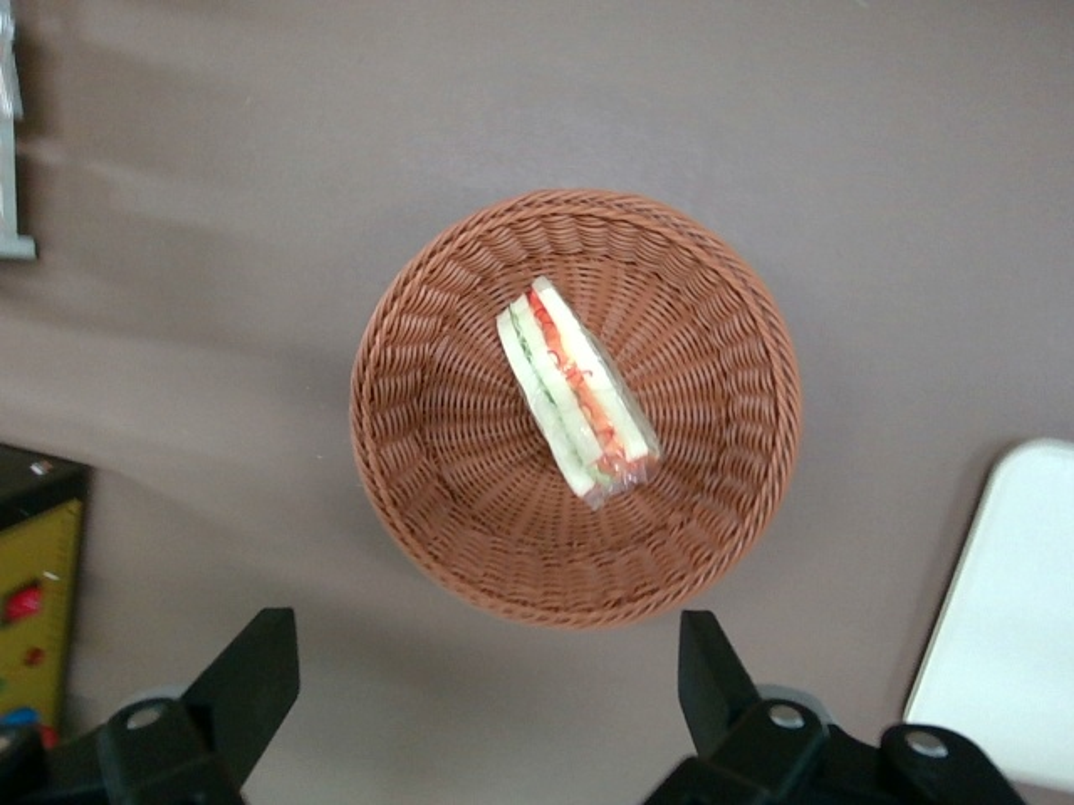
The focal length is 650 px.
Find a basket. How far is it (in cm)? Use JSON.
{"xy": [437, 470], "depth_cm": 47.9}
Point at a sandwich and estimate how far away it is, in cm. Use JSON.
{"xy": [576, 389], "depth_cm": 37.3}
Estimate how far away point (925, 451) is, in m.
0.48
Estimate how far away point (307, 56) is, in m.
0.44
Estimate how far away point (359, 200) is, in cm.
45.5
